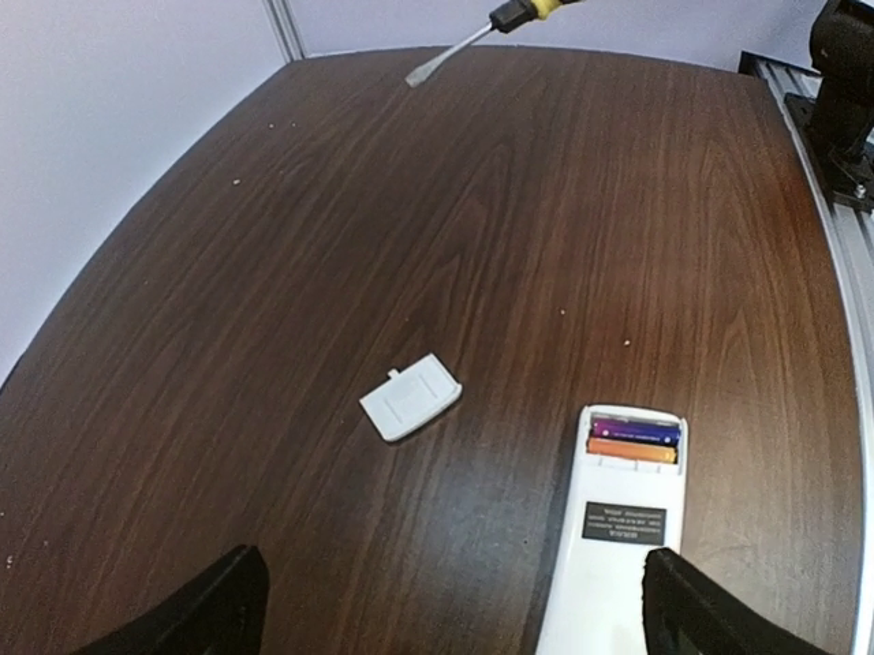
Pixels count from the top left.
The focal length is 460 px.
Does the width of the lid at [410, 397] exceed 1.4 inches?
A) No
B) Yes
B
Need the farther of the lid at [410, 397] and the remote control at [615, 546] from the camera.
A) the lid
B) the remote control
A
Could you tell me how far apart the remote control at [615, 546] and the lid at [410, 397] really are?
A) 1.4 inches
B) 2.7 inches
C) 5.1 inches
C
